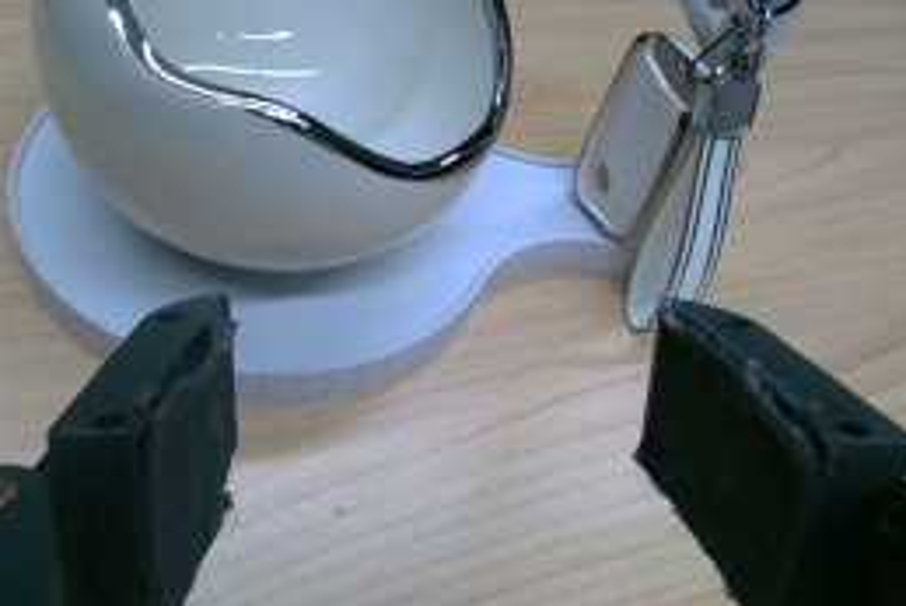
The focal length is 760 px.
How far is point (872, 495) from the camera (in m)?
0.07
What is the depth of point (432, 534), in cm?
20.9
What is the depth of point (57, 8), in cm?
17.3
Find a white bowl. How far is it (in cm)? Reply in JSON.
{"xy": [271, 22], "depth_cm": 25.7}
